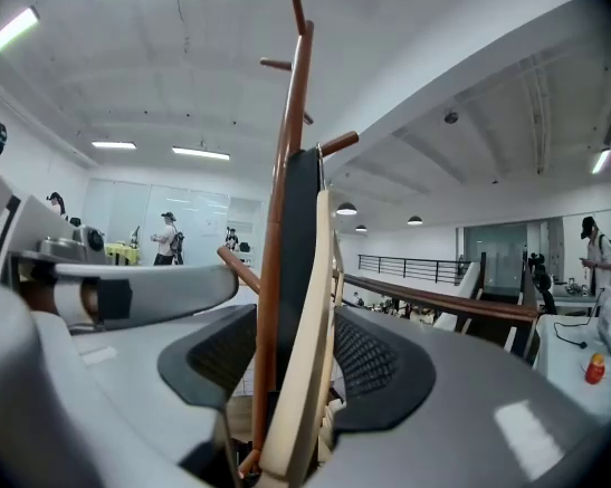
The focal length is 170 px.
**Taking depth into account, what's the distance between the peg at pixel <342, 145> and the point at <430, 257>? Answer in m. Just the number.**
6.20

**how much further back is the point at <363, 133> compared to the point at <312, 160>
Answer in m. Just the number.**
0.99

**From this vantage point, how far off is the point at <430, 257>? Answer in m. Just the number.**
4.87

